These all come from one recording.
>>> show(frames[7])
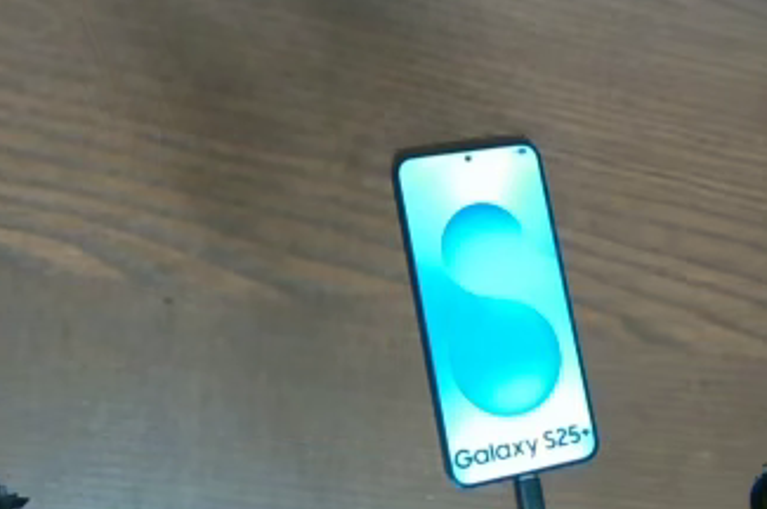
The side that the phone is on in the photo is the right.
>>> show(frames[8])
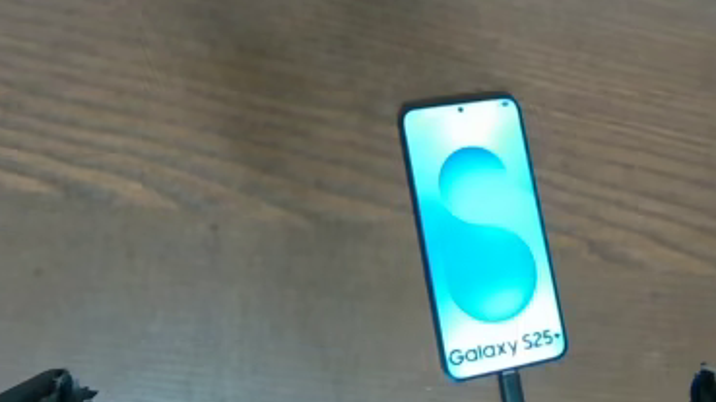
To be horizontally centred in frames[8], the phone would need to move left.
